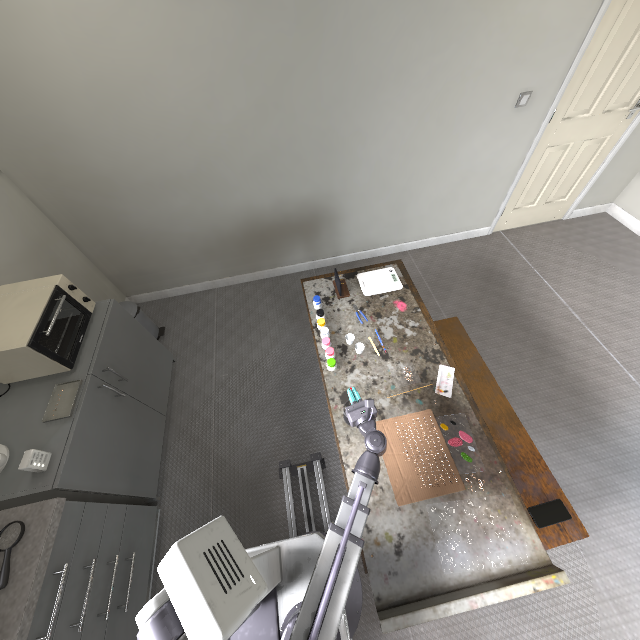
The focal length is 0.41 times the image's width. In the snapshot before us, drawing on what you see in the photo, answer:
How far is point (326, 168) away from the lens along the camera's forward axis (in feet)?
6.785

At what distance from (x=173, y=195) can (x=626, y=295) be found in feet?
12.191

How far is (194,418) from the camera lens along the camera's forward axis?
204.1cm

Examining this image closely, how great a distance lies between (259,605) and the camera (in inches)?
29.71

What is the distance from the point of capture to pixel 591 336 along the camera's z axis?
7.165 feet

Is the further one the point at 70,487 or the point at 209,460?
the point at 209,460

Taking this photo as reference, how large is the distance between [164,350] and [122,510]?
1072 millimetres

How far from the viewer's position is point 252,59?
4.992 feet

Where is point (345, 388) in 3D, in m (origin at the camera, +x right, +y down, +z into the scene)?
(0.112, 0.301, 1.235)

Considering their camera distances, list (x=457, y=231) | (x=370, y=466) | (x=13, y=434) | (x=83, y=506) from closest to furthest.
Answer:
(x=370, y=466) < (x=83, y=506) < (x=13, y=434) < (x=457, y=231)

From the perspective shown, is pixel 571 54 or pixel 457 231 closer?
pixel 571 54

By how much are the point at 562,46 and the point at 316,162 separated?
1661mm

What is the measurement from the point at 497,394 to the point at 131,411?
2.087m

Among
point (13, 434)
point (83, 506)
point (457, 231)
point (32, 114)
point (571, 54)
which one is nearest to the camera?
point (83, 506)

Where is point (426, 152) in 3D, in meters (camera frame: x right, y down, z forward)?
(0.803, -1.262, 2.120)

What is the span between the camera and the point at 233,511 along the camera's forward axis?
1696mm

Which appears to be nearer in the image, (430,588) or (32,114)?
(430,588)

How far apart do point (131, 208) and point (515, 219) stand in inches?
135.88

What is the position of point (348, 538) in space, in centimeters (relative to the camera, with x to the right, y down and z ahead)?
(7.1, 54.2, 69.8)

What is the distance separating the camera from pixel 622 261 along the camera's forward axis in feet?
8.507

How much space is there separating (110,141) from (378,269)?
1774mm

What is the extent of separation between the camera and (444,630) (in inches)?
53.36

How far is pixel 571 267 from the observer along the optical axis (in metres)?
2.596
